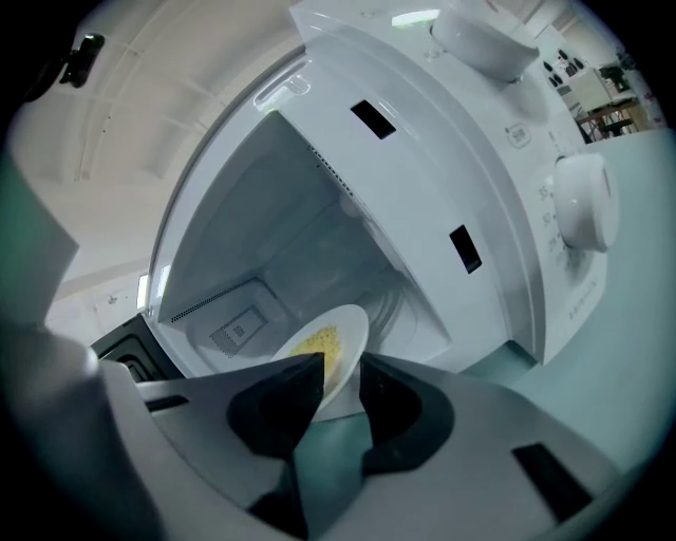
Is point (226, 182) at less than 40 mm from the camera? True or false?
False.
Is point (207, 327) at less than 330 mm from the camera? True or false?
True.
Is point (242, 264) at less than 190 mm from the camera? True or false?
False.
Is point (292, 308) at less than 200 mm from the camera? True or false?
False.
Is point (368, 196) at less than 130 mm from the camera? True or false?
True.
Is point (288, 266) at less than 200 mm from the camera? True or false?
False.
